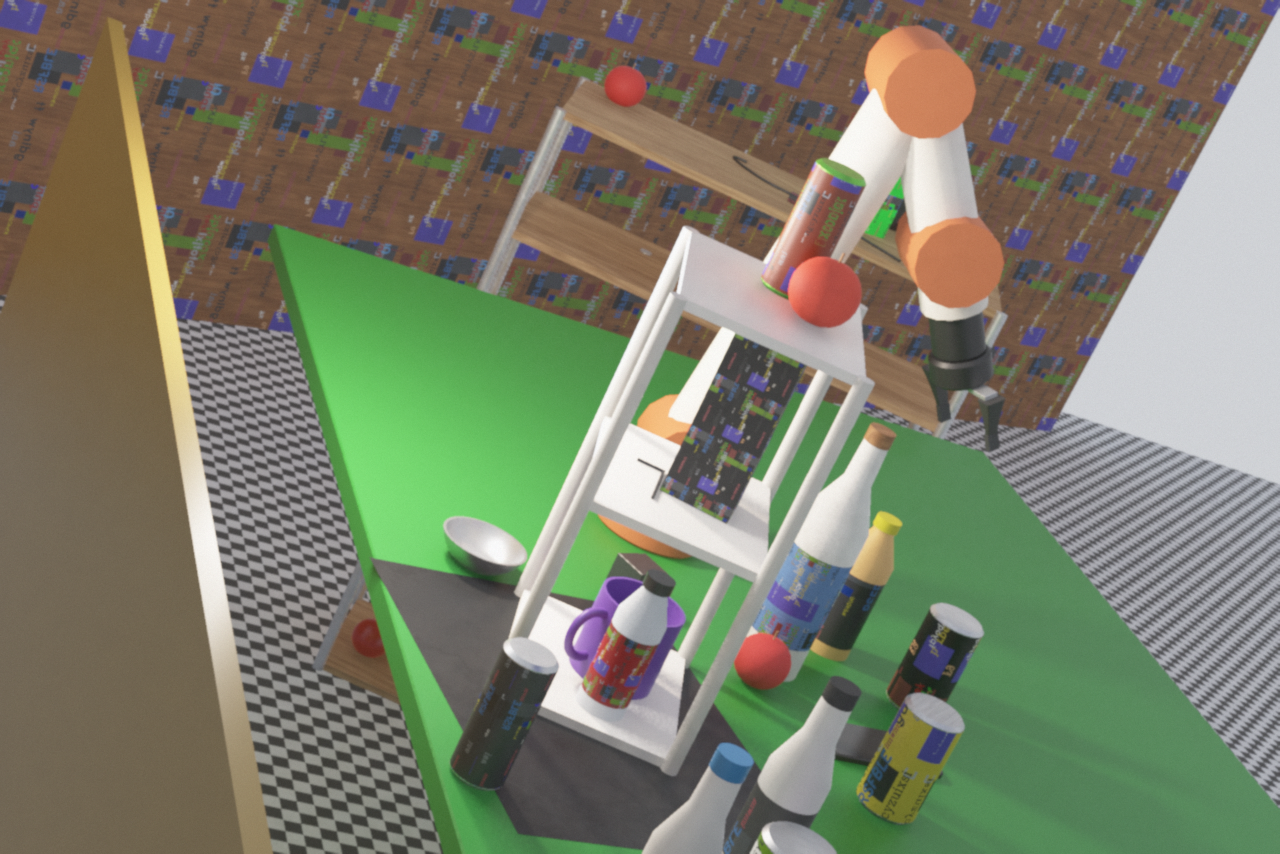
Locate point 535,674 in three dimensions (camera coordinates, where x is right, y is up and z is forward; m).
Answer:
(-0.091, -0.215, 2.000)

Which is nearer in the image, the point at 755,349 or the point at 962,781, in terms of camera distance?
the point at 755,349

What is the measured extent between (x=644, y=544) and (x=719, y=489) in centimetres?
47.6

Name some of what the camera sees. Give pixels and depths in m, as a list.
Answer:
- can (936, 655): 2.564 m

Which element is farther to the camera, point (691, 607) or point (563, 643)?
point (691, 607)

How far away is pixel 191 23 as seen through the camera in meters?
4.779

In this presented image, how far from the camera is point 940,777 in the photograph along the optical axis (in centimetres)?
247.4

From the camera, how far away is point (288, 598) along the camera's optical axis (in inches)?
164.59

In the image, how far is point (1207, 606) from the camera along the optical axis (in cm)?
646.4

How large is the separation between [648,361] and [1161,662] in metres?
4.067

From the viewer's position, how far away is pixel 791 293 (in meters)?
2.164

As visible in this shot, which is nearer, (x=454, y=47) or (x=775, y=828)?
(x=775, y=828)

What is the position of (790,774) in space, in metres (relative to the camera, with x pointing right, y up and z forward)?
(0.130, -0.301, 1.996)

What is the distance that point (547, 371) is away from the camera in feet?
10.240

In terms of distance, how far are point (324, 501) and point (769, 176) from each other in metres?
1.274

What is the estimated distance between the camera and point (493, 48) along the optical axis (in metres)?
5.275

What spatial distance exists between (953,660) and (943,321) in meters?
0.391

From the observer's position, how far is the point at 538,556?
95.42 inches
